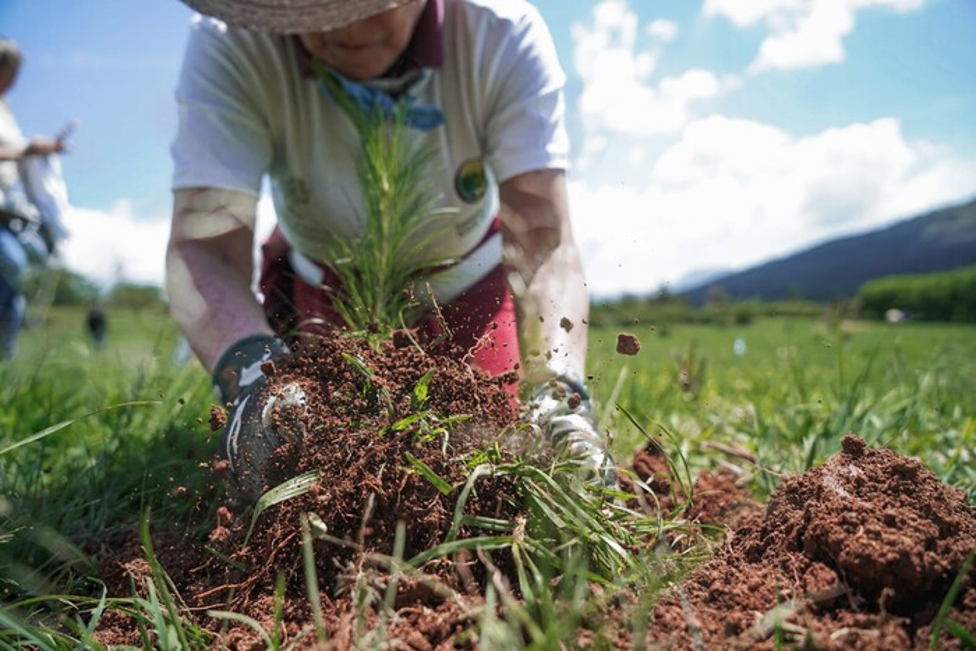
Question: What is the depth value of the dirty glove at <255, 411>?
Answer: 0.917 m.

